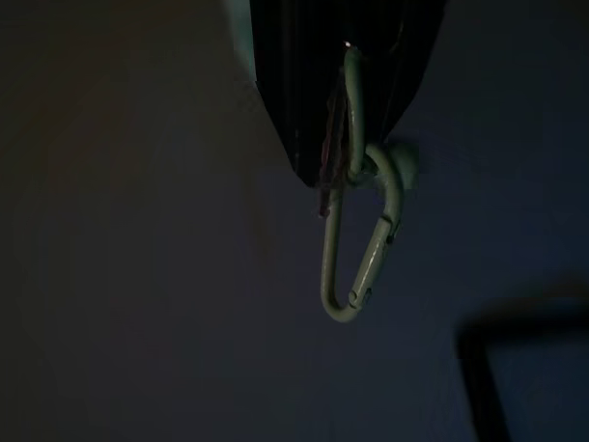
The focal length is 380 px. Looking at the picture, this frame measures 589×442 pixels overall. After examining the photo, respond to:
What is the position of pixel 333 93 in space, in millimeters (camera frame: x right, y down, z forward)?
(7, -24, 71)

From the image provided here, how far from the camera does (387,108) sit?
75 millimetres

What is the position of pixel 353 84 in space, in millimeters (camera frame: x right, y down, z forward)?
(11, -25, 69)

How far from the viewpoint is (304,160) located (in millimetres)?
83

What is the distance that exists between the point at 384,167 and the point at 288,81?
26 millimetres

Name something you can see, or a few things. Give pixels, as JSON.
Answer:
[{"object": "carabiner", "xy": [359, 242]}]

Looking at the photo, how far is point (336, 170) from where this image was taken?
82 mm

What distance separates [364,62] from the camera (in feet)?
0.222

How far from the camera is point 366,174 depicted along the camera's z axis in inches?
3.21

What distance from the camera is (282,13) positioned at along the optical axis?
63mm

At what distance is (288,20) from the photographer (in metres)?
0.063

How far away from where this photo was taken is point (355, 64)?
2.66 inches
